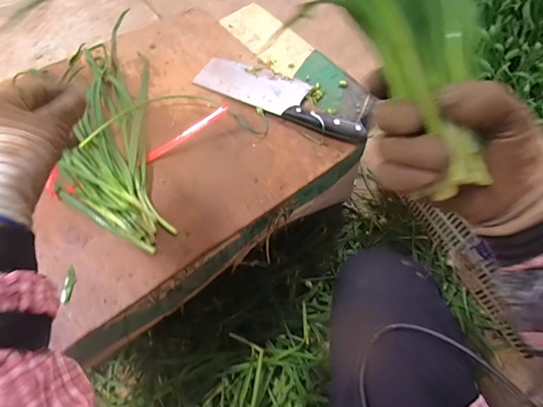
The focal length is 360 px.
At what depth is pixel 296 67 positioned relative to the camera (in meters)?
0.618

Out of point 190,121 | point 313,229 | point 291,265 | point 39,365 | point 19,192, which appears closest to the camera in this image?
point 39,365

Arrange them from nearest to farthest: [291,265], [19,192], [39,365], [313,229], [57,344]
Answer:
[39,365]
[19,192]
[57,344]
[291,265]
[313,229]

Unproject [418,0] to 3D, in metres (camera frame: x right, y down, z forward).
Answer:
(0.087, -0.122, 0.226)

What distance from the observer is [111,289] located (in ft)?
1.370

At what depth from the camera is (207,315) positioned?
732mm

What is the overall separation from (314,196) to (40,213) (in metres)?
0.437

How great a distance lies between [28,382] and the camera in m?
0.207

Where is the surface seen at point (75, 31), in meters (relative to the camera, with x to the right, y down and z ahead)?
(-0.691, -0.606, 1.211)

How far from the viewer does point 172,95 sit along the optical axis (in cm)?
55.9

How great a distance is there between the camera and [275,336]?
0.673 meters

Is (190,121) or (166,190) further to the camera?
(190,121)

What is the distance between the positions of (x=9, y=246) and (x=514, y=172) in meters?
0.346

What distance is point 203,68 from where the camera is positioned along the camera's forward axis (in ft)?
1.942

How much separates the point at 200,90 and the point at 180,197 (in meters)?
0.193

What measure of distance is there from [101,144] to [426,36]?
0.436 m

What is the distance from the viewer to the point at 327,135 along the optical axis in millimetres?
520

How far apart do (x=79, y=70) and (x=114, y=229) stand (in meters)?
0.318

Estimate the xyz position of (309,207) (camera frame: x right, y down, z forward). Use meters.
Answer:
(0.066, 0.006, 0.663)

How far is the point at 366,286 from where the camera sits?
0.474 metres

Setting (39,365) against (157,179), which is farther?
(157,179)

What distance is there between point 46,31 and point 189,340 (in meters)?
1.201
